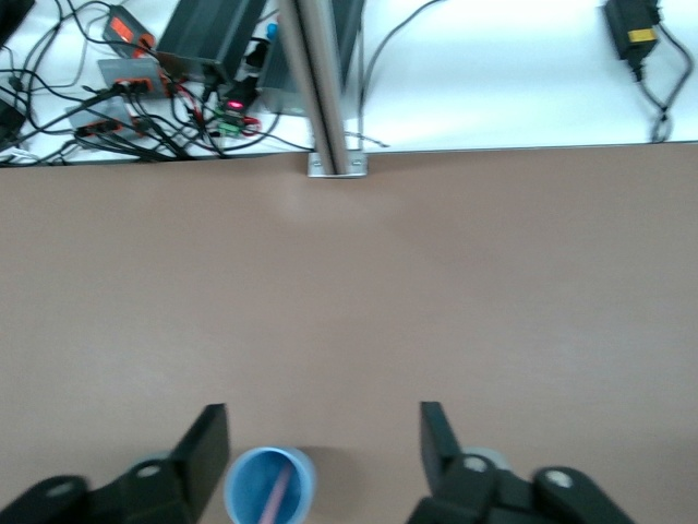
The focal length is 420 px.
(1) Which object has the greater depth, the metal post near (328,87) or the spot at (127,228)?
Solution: The spot at (127,228), by depth.
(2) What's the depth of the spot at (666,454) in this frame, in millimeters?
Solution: It's roughly 469 millimeters from the lens.
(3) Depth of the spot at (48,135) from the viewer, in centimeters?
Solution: Around 67.6 centimeters.
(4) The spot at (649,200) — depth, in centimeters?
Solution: Close to 56.0 centimeters.
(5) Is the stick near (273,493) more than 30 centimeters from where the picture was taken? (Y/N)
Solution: Y
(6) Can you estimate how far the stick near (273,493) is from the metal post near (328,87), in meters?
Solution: Roughly 0.422 meters in a straight line.
